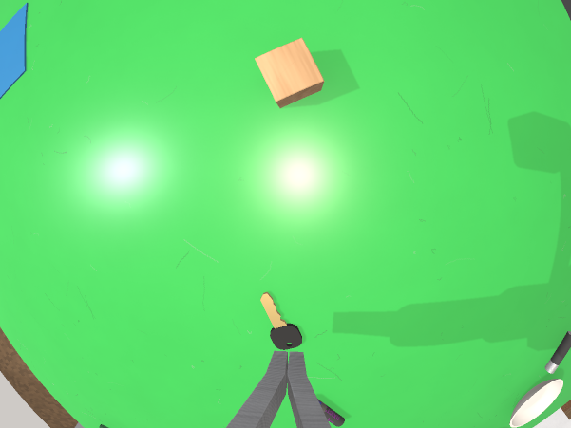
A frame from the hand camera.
Aim at the bowl @ <536, 401> image vertical direction: Down.
Aim at the battery @ <561, 352> image vertical direction: Down.
Aim at the cube @ <290, 72> image vertical direction: Up.
Aim at the battery @ <332, 415> image vertical direction: Down.
Aim at the spot at pixel <458, 26> image vertical direction: Up.
Aim at the spot at pixel <472, 202> image vertical direction: Up.
the spot at pixel <418, 394> left-right relation to gripper: Right.
left or right from the gripper to the bowl @ <536, 401>: Right.
